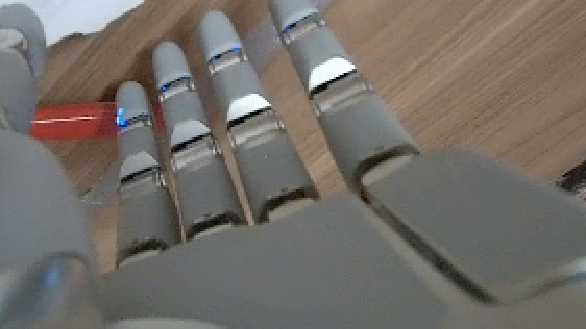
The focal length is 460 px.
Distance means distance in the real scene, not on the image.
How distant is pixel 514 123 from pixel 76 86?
285 millimetres

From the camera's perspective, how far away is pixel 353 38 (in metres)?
0.25

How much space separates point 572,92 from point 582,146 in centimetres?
6.2

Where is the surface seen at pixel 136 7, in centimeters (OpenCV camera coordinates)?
(-6.5, -6.2, 18.3)

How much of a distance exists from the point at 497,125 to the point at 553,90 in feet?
0.13

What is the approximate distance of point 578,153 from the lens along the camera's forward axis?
1.352 feet

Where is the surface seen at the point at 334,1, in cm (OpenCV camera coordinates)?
(1.8, -7.2, 23.1)

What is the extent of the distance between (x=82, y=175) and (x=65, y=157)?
1.4cm

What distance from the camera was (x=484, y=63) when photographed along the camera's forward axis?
30.6 cm

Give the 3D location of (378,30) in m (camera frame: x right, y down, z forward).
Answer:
(0.040, -0.064, 0.255)

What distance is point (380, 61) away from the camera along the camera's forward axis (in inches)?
10.57

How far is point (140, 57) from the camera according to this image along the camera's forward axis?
7.80 inches

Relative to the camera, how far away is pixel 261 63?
23.2cm

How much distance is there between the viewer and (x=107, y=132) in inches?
7.72

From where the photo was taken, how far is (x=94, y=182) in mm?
226

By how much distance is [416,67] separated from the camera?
0.28 meters

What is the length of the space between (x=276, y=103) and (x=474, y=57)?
0.12 m

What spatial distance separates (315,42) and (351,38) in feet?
0.39
